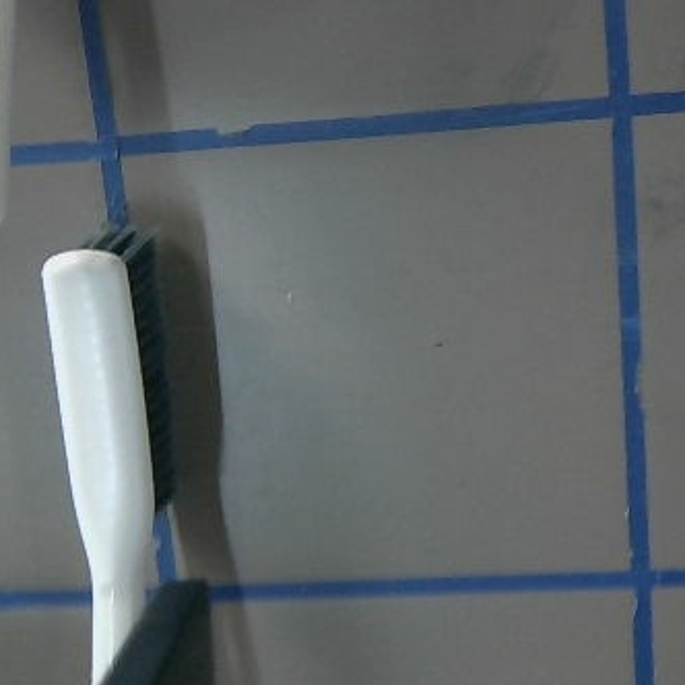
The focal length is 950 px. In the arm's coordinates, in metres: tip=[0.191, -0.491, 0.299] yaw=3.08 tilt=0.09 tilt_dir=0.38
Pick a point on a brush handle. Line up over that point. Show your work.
Brush handle: at (85, 283)
Spot straight below the gripper: (506, 285)
Error right in the picture ≈ -0.183 m
Error up in the picture ≈ 0.012 m
Picture right, in the arm's axes = (cos(yaw), sin(yaw)) = (cos(3.08), sin(3.08)) = (-0.998, 0.062)
Picture up, in the arm's axes = (-sin(yaw), cos(yaw)) = (-0.062, -0.998)
Move = error right × picture right + error up × picture up = -0.183 × (-0.998, 0.062) + 0.012 × (-0.062, -0.998) = (0.182, -0.023) m
Target = tip + move = (0.191, -0.491) + (0.182, -0.023) = (0.373, -0.514) m
Distance to move = √(0.182² + (-0.023)²) = 0.183 m
Already lined up (within 0.02 m)? 0.183 ≥ 0.02, so no
